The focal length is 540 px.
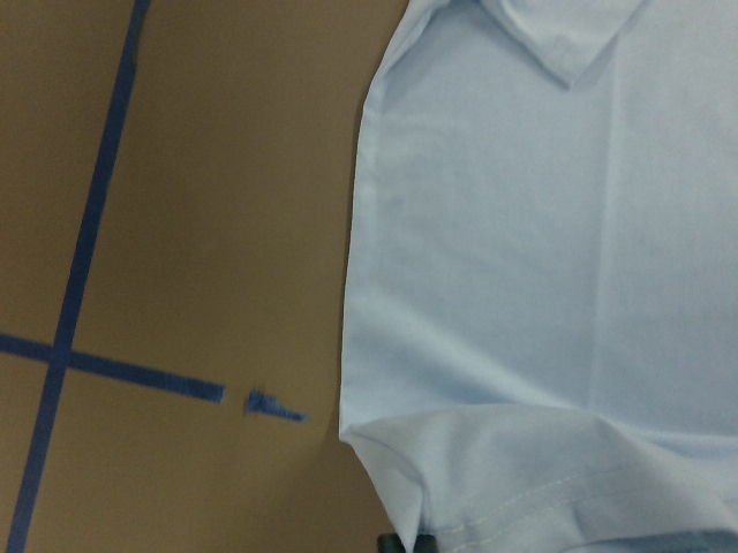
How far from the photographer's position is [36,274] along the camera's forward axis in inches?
11.74

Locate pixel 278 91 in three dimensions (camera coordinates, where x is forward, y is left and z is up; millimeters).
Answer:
(300, 51, 105)

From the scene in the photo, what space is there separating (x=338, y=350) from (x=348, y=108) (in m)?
0.136

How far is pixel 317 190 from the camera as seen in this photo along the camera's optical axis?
301 millimetres

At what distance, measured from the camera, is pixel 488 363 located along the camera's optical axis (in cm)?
30.1

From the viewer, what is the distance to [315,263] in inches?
11.83

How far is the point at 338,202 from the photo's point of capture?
0.987 feet

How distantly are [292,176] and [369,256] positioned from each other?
62 mm

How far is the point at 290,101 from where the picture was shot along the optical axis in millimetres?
300

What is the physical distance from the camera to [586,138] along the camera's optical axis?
0.992 ft

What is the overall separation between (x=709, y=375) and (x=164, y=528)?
319 millimetres

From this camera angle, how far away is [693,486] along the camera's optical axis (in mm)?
221

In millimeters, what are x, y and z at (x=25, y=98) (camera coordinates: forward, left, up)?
(298, 192, 101)

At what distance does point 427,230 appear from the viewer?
0.988 feet

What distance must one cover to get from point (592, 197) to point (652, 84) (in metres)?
0.073

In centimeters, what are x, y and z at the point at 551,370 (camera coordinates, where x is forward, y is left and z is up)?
(30.2, -10.2, -5.1)

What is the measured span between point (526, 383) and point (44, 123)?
0.307 metres

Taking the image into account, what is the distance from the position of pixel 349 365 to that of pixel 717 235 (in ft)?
0.725
